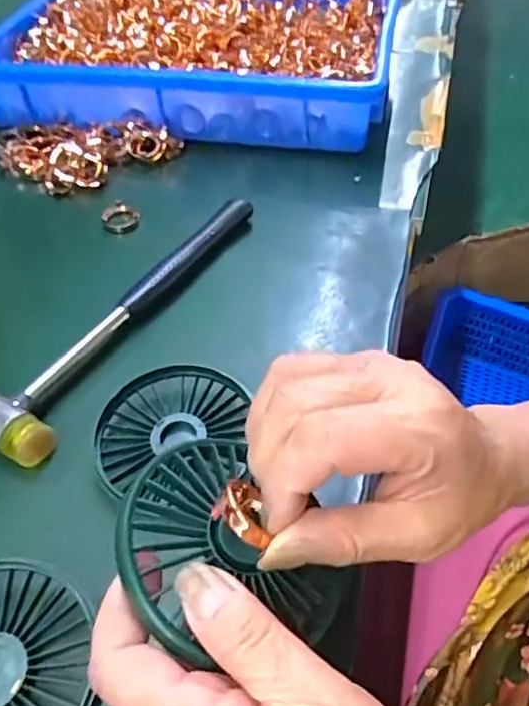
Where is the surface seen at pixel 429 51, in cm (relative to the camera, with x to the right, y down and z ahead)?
(17.6, -32.1, 63.5)

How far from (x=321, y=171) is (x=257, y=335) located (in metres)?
0.192

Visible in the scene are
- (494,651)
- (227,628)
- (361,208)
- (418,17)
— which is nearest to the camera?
(227,628)

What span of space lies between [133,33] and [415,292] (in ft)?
1.692

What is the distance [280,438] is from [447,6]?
2.301 feet

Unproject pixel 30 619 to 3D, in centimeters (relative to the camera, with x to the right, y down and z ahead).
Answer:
(-10.1, 11.5, 25.7)

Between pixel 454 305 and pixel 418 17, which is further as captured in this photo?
pixel 454 305

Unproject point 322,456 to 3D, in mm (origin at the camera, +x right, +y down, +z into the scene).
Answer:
(19, 33, 188)

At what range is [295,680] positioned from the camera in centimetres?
16.6

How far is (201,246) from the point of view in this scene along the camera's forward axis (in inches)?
16.01

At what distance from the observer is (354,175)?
1.585ft

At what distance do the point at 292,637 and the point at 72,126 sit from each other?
18.92 inches

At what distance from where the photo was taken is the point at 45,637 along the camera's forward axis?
0.252 metres

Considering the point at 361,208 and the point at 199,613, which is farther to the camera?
the point at 361,208

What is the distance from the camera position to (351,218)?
442mm

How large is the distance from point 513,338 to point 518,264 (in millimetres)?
141

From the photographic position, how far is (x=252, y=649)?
0.173 metres

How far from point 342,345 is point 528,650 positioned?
0.188 metres

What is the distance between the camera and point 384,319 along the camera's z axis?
0.372 metres

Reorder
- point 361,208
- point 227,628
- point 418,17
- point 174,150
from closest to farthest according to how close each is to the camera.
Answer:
point 227,628 → point 361,208 → point 174,150 → point 418,17

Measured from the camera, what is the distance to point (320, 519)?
201 mm

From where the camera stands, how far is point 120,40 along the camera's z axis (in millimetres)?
563
